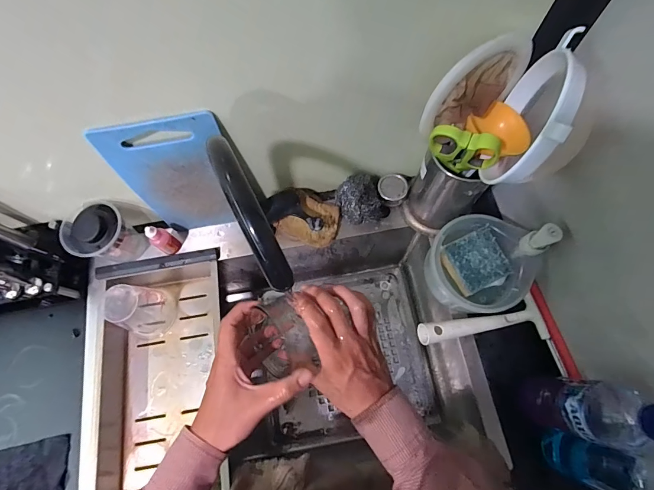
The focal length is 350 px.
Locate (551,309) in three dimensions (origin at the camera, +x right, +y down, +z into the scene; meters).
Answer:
(0.320, 0.092, 0.502)

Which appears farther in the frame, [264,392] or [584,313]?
[584,313]

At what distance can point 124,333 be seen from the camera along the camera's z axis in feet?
1.97

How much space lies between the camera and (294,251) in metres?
0.63

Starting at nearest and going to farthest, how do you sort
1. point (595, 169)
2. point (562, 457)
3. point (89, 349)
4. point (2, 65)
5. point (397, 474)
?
point (397, 474) < point (595, 169) < point (562, 457) < point (89, 349) < point (2, 65)

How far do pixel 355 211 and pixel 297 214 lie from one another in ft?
0.31

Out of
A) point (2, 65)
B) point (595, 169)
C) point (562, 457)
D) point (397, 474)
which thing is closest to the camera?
point (397, 474)

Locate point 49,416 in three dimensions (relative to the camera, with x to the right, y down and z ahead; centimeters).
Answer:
(-42.3, 26.3, 53.8)

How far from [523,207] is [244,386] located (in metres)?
0.46

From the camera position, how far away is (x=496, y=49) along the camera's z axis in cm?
35.0

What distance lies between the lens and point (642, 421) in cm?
31.0

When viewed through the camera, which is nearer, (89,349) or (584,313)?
(584,313)

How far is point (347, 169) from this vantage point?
1.938 feet

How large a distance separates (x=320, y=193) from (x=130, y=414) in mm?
477

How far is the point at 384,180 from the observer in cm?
58.5

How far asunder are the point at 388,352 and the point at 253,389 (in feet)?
1.37

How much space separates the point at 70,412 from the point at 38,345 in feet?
0.41

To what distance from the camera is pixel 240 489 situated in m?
0.49

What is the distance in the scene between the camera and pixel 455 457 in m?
0.36

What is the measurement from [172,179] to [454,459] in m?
0.48

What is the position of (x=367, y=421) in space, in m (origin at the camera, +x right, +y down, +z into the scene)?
(0.043, 0.189, 0.376)

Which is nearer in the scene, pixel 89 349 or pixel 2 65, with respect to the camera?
pixel 89 349

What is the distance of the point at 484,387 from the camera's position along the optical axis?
0.51m
